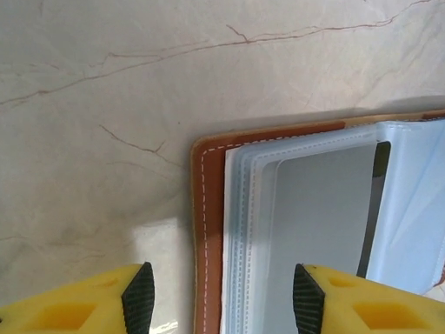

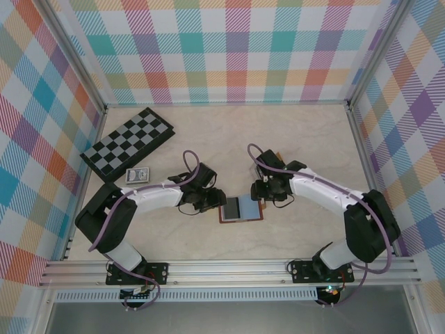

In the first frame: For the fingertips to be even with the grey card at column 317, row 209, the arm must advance 2.7 cm.
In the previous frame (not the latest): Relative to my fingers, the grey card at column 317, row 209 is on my right.
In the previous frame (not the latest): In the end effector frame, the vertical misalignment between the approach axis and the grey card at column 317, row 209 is 0.5 cm up.
